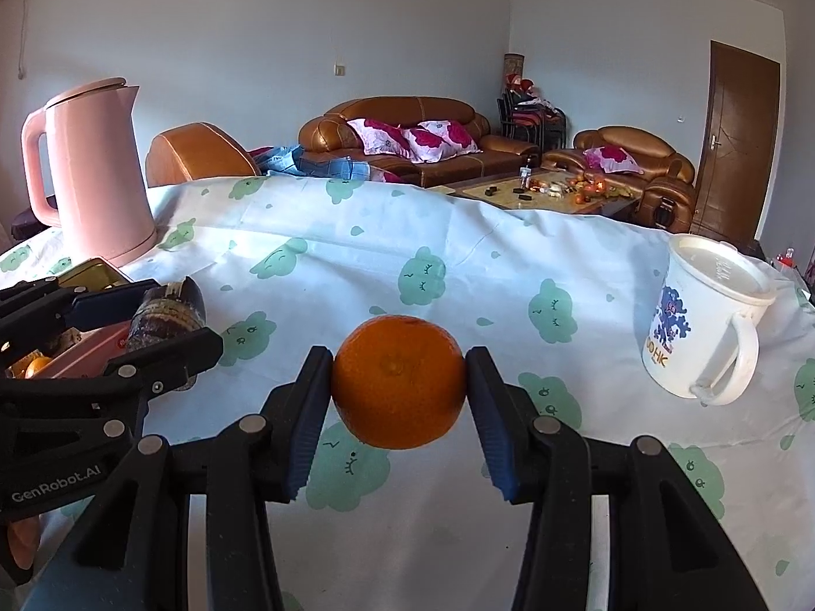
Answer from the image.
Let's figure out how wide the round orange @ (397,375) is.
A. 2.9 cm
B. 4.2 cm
B

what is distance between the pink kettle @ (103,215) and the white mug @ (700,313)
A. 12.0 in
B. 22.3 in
B

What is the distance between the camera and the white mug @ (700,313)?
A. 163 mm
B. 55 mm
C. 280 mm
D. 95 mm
A

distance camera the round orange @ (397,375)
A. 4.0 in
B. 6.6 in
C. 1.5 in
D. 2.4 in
A

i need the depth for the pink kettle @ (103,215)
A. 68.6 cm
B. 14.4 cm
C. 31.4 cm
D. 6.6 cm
C

